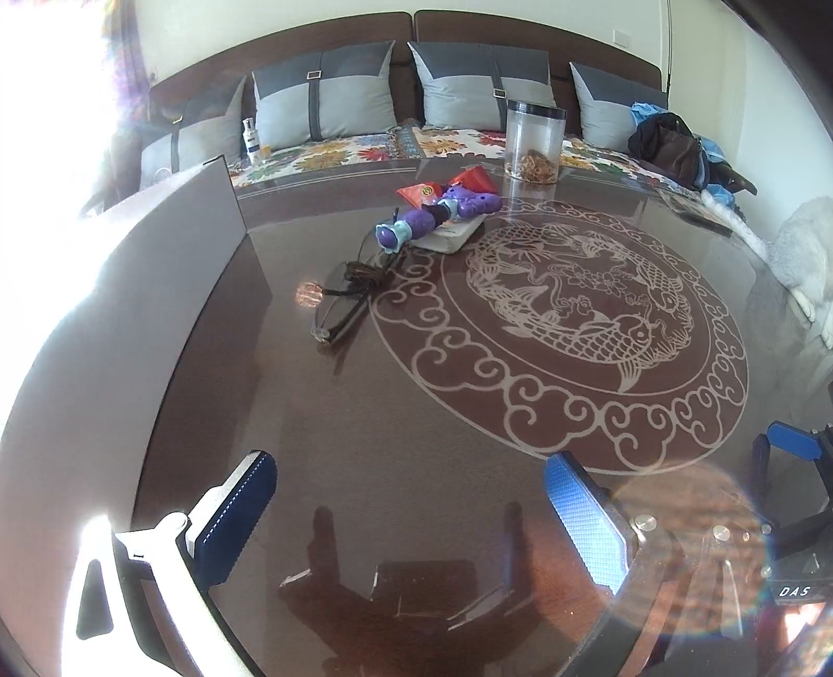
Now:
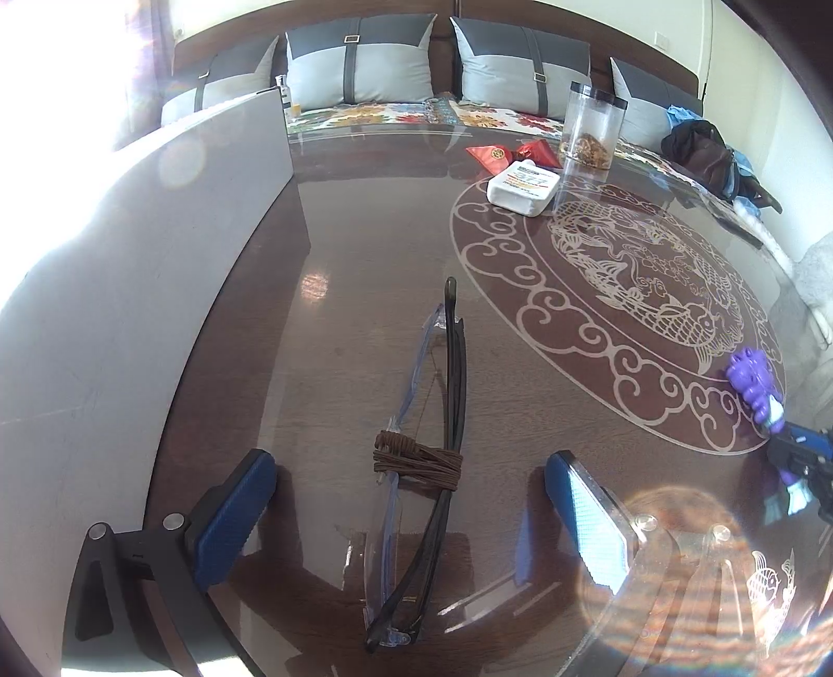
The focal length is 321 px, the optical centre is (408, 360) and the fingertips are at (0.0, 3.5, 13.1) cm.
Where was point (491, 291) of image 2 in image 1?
[392, 338]
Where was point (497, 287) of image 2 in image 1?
[399, 333]
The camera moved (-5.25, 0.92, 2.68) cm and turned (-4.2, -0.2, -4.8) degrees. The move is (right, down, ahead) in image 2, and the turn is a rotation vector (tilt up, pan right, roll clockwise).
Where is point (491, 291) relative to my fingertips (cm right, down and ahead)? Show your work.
In image 1: (392, 338)
Lens distortion: small
Corrected for the turn = (392, 338) rotated by (4.2, 0.2, 4.8) degrees = (396, 313)
Shift in x = 396 - 491 = -95 px
Pixels from centre = 396 - 408 = -12 px
Depth = (focal length · move right - pixels from centre · move ahead) / shift = (321 · (-5.25) - (-12) · 2.68) / (-95) = (-1685.25 - (-32.16)) / (-95) = -1653.09 / (-95) = 17.4 cm
Right of the camera ≈ 4.7 cm
Down from the camera ≈ -3.9 cm
From the fingertips = (right, down, depth) - fingertips = (4.7, -3.9, 17.4) - (0.0, 3.5, 13.1) = (4.7, -7.4, 4.3) cm
Would closing now pinch that exact spot? no
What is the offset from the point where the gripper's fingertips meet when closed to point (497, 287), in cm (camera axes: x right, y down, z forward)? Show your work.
In image 1: (399, 333)
Lens distortion: small
Corrected for the turn = (399, 333) rotated by (4.2, 0.2, 4.8) degrees = (403, 309)
Shift in x = 403 - 497 = -94 px
Pixels from centre = 403 - 408 = -5 px
Depth = (focal length · move right - pixels from centre · move ahead) / shift = (321 · (-5.25) - (-5) · 2.68) / (-94) = (-1685.25 - (-13.4)) / (-94) = -1671.85 / (-94) = 17.8 cm
Right of the camera ≈ 5.2 cm
Down from the camera ≈ -4.3 cm
From the fingertips = (right, down, depth) - fingertips = (5.2, -4.3, 17.8) - (0.0, 3.5, 13.1) = (5.2, -7.8, 4.7) cm
Would closing now pinch that exact spot? no
